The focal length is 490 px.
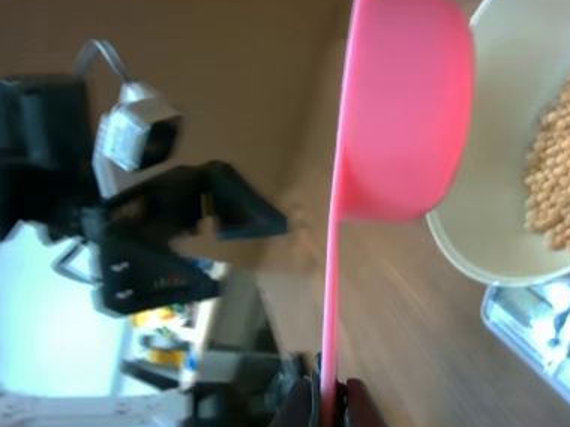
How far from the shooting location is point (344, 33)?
0.833m

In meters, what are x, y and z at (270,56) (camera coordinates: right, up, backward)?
(-0.024, 0.300, -0.939)

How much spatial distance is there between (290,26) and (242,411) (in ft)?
2.260

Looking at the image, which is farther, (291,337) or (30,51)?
(30,51)

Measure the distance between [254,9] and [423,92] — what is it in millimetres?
863

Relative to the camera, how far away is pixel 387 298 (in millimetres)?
503

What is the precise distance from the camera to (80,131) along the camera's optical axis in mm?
378

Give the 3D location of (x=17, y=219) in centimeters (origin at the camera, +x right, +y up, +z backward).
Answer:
(-20.5, -0.5, -39.4)

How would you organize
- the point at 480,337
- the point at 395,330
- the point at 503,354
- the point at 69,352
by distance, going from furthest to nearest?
1. the point at 69,352
2. the point at 395,330
3. the point at 480,337
4. the point at 503,354

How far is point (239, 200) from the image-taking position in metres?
0.391

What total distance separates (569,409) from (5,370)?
262.5 centimetres

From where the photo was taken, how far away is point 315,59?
0.954 m

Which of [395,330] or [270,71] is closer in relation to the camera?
[395,330]

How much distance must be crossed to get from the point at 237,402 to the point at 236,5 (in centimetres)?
68.2

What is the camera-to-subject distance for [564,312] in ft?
0.865

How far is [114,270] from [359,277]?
0.332 metres

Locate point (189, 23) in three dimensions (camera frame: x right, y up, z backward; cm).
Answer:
(-16.7, 34.0, -89.4)

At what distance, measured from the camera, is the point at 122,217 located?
1.080ft

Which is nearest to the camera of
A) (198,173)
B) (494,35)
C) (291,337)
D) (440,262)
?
(494,35)

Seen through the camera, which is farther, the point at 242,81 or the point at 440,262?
the point at 242,81

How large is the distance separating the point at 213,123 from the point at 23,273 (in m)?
1.656

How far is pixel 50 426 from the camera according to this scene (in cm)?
48.2

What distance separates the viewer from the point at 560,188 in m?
0.239
